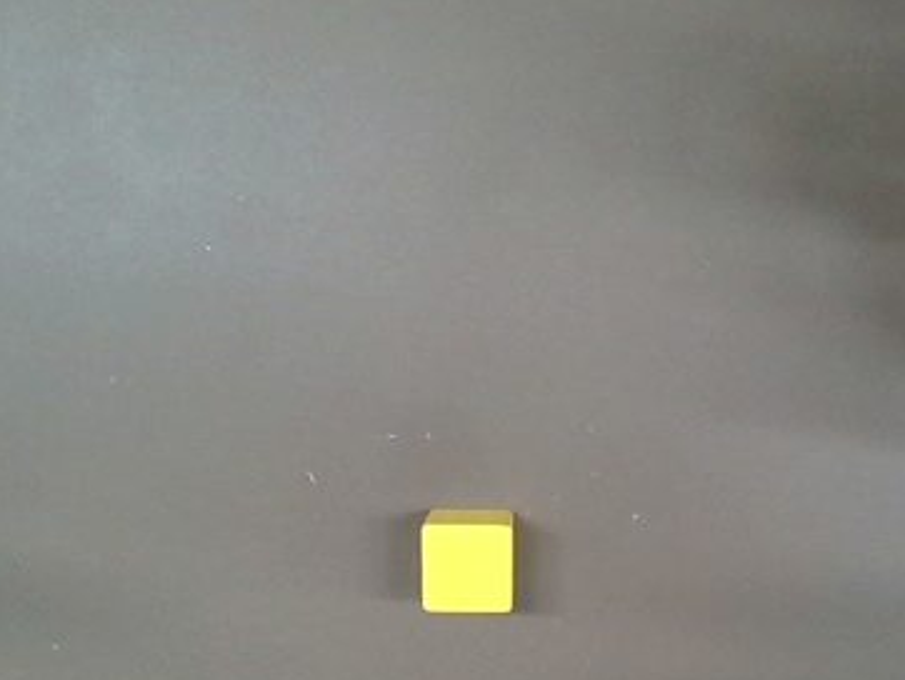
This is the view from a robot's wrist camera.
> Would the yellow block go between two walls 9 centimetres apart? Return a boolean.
True
